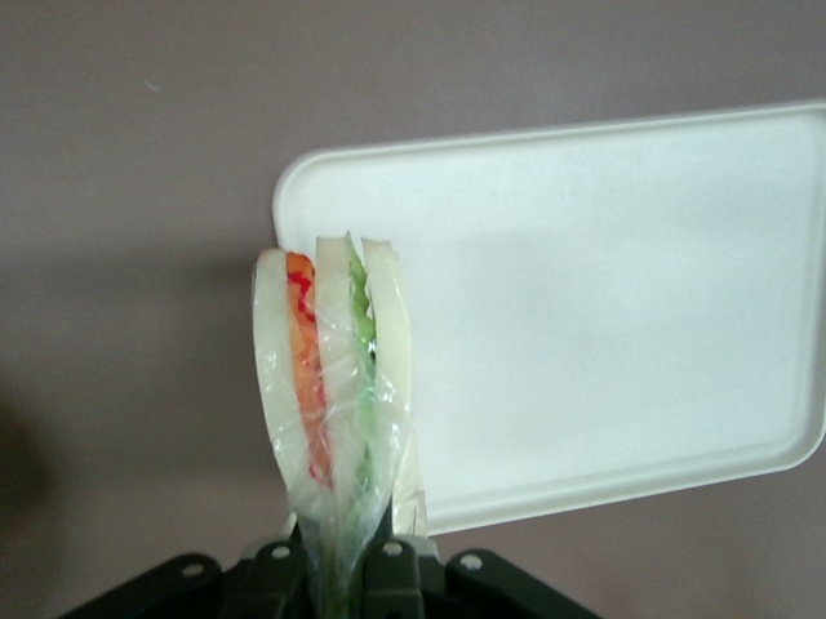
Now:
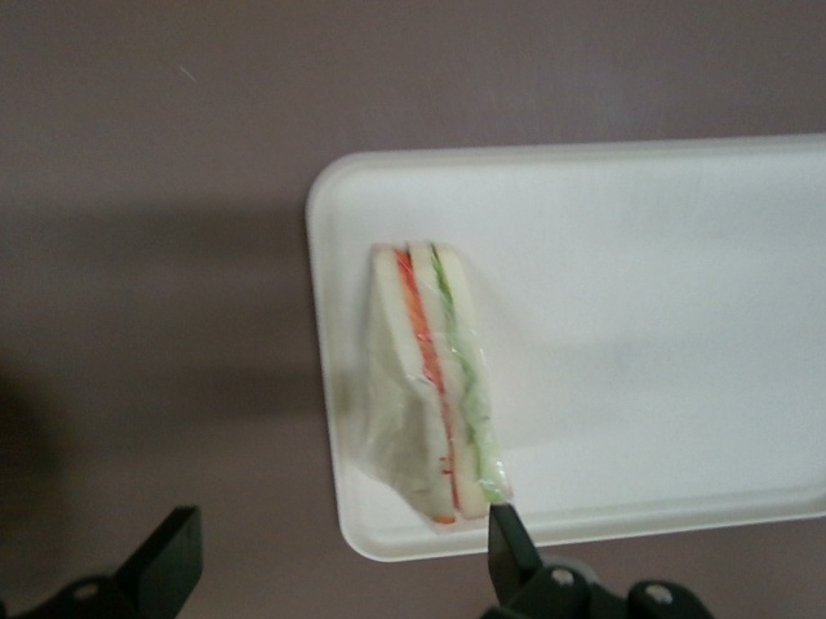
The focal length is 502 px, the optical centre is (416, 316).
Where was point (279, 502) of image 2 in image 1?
[268, 492]
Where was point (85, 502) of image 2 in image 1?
[77, 506]
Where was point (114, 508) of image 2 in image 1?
[106, 510]
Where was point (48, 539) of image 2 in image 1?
[42, 546]
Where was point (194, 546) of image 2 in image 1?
on the gripper
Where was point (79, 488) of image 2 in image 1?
[70, 492]
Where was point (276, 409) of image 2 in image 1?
hidden
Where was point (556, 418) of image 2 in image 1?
[528, 390]
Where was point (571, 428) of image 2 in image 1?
[542, 399]
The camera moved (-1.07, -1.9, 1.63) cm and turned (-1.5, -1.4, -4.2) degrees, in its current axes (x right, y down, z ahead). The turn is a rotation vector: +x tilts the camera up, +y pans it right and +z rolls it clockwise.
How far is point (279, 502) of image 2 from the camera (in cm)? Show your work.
Match in image 1: (268, 492)
Lens distortion: small
Without the rotation = (268, 492) rotated by (1.5, 1.4, 4.2) degrees = (271, 466)
Parallax in y = 466 - 502 = -36 px
Pixels from centre = 466 - 316 = 150 px
Depth = (focal length * move down - pixels from centre * move ahead) / parallax = (502 * (-1.9) - 150 * 1.63) / (-36) = (-953.8 - 244.5) / (-36) = -1198.3 / (-36) = 33.3 cm
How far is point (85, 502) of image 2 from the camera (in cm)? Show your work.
Match in image 1: (77, 506)
Lens distortion: small
Without the rotation = (77, 506) rotated by (1.5, 1.4, 4.2) degrees = (85, 464)
Parallax in y = 464 - 502 = -38 px
Pixels from centre = 464 - 316 = 148 px
Depth = (focal length * move down - pixels from centre * move ahead) / parallax = (502 * (-1.9) - 148 * 1.63) / (-38) = (-953.8 - 241.24) / (-38) = -1195.04 / (-38) = 31.4 cm
